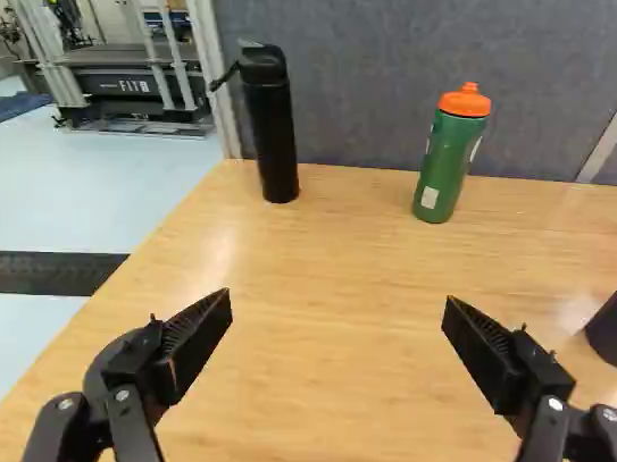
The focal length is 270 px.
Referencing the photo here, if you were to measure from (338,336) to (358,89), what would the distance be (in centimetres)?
47.9

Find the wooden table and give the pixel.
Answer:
[327,386]

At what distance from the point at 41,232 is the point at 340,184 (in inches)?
70.18

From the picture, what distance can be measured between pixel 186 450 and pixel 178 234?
1.004ft

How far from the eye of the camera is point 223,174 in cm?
61.4

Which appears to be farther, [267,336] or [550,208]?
[550,208]

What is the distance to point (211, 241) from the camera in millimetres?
444

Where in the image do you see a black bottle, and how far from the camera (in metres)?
(268,125), 0.425 metres

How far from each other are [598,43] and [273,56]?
0.558m

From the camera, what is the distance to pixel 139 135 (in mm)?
2560

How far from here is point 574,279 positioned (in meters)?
0.344

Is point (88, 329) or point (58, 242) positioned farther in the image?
point (58, 242)

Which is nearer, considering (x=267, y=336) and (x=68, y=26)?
(x=267, y=336)

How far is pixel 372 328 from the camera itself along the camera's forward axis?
313mm

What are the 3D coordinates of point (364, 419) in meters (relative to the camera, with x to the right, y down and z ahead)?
(0.052, 0.178, 0.245)

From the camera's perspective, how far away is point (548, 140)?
526 millimetres

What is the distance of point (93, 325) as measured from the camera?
33.5 centimetres

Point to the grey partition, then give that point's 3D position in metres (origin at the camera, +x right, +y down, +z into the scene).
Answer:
(350, 47), at (0.079, -0.342, 0.504)

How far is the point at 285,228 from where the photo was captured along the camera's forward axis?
46.4cm

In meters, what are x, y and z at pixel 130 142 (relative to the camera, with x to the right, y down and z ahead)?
(-1.491, -0.743, 2.449)

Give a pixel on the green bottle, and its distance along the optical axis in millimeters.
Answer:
[452, 164], 376 millimeters
